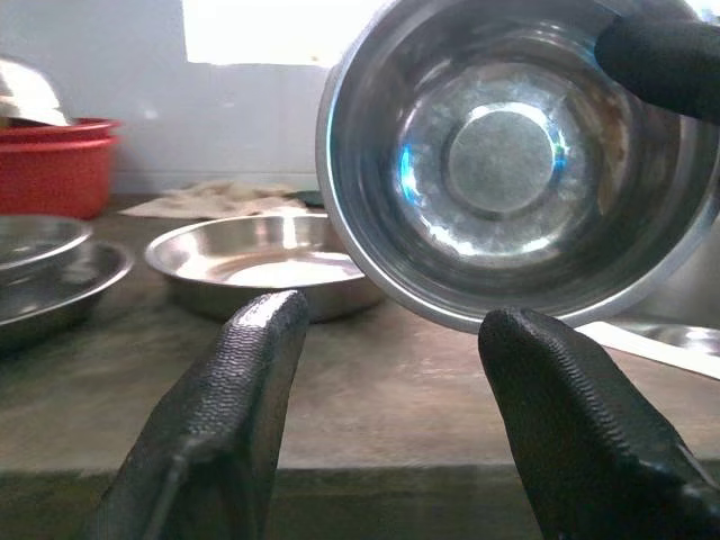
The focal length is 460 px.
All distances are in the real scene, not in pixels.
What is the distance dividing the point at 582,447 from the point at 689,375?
8.36 inches

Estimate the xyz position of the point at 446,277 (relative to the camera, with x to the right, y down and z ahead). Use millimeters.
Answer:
(37, 4, 209)

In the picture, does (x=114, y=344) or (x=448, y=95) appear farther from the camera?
(x=114, y=344)

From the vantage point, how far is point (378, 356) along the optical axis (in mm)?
240

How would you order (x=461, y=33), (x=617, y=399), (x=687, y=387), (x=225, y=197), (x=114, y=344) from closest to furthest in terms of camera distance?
1. (x=617, y=399)
2. (x=461, y=33)
3. (x=687, y=387)
4. (x=114, y=344)
5. (x=225, y=197)

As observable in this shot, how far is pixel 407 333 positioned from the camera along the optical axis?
0.267 meters

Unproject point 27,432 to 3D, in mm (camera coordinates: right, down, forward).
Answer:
(-134, 65, 179)

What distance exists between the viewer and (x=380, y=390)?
8.28 inches

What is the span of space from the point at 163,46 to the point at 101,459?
2.093 feet

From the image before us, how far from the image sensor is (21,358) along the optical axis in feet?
0.760

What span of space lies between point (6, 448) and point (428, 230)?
190 millimetres

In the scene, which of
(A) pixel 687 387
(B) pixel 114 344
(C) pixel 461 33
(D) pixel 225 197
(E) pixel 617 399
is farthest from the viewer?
(D) pixel 225 197

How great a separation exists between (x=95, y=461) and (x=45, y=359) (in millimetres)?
96

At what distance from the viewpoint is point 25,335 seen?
0.230m

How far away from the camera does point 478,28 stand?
0.184 metres

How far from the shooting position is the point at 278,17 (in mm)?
840

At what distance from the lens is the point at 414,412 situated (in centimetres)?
19.5

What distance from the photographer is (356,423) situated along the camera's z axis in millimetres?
187

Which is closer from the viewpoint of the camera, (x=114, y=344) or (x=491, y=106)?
(x=491, y=106)

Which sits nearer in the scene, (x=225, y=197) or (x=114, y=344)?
(x=114, y=344)

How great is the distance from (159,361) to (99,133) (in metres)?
0.385

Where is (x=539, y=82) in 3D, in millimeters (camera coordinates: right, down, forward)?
(74, -79, 194)

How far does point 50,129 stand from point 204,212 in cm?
17.5
